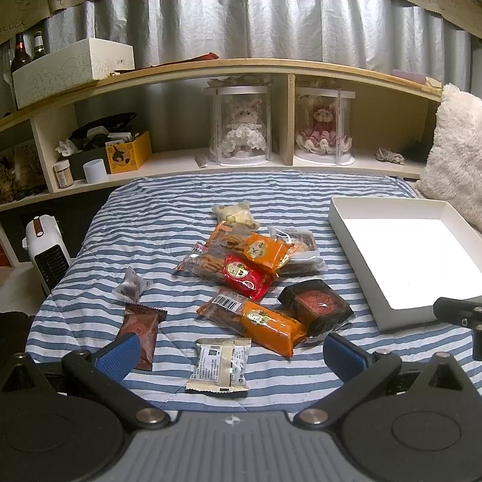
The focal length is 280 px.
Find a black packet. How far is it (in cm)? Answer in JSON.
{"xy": [315, 302], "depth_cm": 33.8}
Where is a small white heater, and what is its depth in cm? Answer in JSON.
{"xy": [47, 252], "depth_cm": 54.7}
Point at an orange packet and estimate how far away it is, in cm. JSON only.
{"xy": [254, 322], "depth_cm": 31.6}
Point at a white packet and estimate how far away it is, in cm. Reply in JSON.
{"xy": [219, 365], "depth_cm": 27.8}
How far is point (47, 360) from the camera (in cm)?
27.9
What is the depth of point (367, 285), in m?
0.367
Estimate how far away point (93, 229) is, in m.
0.510
